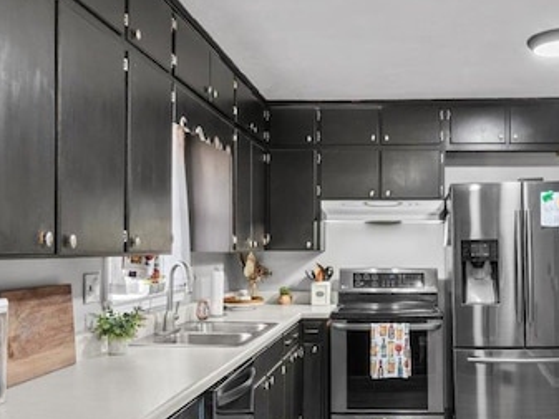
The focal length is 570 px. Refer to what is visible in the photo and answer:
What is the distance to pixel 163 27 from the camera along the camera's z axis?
8.37 ft

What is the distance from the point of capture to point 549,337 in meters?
3.32

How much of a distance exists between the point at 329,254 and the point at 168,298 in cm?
163

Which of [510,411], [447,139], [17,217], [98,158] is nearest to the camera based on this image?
[17,217]

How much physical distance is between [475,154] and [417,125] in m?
0.53

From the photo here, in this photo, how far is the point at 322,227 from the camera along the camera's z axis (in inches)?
171

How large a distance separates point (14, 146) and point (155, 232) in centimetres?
84

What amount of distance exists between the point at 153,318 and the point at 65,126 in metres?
1.47

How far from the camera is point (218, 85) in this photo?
3.26 m

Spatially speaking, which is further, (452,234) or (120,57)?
(452,234)

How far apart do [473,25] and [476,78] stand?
2.98 ft

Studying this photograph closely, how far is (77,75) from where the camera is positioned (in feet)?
6.14

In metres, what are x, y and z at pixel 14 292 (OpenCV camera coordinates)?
(-0.85, 0.28, 2.02)

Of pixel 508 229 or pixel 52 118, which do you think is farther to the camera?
pixel 508 229

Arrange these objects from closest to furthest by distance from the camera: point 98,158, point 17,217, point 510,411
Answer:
point 17,217 → point 98,158 → point 510,411

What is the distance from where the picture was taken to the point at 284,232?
4.34m

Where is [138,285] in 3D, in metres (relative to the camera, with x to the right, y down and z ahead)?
(-0.67, 0.38, 2.93)

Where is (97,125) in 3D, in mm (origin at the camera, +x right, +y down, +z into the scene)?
(-566, -264, 1980)

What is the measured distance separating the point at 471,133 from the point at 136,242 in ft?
9.01

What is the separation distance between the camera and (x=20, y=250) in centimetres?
161

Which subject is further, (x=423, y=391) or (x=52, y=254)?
(x=423, y=391)

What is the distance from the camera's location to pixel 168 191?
2511mm

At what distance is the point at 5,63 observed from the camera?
61.9 inches
